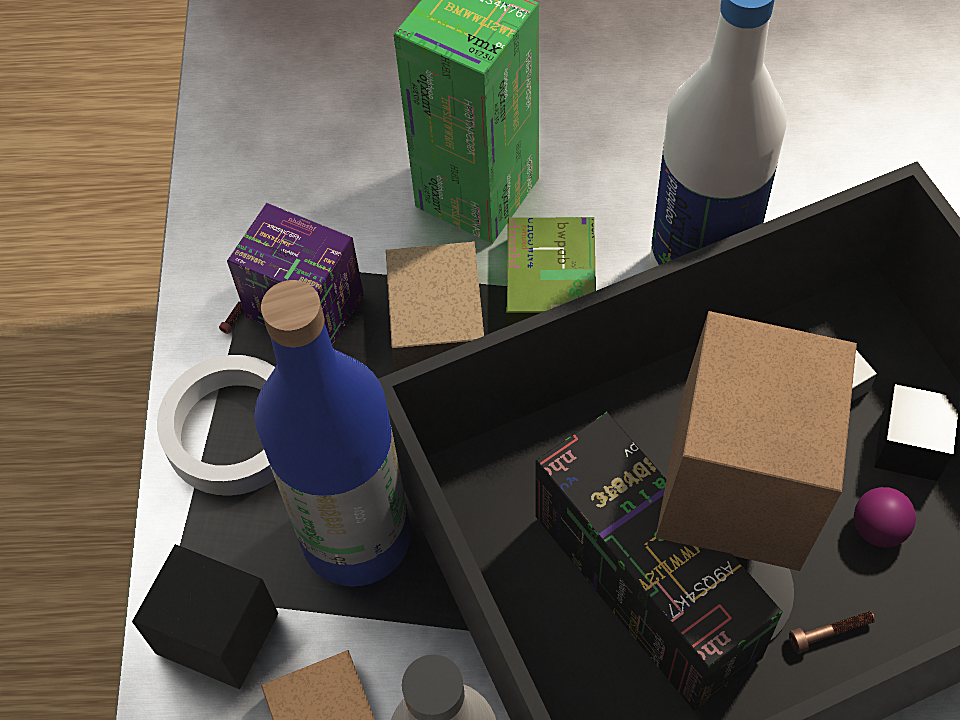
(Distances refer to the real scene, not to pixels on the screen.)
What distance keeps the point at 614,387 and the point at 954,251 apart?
9.84 inches

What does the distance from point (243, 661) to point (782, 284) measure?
1.496ft

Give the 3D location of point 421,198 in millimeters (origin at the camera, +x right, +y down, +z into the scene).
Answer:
(-45, -124, 1110)

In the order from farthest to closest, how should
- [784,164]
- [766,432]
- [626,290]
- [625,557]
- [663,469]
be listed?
1. [784,164]
2. [663,469]
3. [626,290]
4. [625,557]
5. [766,432]

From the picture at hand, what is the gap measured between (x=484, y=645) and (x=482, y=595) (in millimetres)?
72

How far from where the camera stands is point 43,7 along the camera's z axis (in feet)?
6.80

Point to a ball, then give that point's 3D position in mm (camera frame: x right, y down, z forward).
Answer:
(884, 517), at (264, 103, 942)

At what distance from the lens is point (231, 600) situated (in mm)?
903

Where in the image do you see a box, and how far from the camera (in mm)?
(759,441), 806 mm

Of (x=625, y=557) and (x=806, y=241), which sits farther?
(x=806, y=241)

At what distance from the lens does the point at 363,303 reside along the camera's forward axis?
1.08 meters

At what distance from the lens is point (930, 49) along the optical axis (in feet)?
3.89

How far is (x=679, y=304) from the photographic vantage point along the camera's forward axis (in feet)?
3.25

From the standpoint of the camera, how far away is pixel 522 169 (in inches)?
42.90

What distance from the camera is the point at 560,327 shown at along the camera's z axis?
3.095 feet

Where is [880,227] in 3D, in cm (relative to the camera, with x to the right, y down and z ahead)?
(28.4, -9.4, 102.4)

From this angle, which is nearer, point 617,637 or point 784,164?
point 617,637

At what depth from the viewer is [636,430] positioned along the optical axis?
1.02 m
